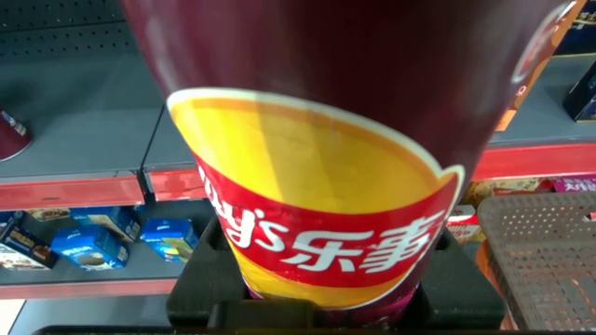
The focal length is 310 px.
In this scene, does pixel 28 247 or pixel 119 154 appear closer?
pixel 119 154

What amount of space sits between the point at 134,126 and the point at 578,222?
618 mm

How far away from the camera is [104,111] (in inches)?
18.83

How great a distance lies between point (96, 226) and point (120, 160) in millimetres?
367

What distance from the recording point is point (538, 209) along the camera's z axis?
38.7 cm

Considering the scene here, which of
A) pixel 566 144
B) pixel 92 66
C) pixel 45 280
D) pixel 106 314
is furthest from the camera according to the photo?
pixel 106 314

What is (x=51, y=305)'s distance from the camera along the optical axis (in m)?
1.105

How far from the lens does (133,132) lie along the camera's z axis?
1.450 ft

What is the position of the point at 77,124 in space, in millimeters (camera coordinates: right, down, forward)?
(-334, -64, 465)

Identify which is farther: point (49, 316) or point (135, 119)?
point (49, 316)

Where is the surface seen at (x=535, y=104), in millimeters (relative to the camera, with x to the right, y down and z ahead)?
(310, -80, 398)

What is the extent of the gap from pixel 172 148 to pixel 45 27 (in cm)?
39.0

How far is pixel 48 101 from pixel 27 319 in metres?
1.034

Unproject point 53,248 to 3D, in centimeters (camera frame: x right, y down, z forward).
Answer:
(-52.7, 18.0, 66.1)

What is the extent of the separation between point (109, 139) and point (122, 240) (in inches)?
16.43

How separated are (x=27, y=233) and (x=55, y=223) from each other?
0.060 meters

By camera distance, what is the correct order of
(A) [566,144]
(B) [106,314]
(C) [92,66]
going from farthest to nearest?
(B) [106,314], (C) [92,66], (A) [566,144]

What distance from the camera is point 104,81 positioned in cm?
52.4

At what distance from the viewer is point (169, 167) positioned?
395 millimetres

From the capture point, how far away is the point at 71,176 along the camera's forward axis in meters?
0.406

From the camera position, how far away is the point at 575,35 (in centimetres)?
43.1

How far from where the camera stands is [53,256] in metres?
0.764
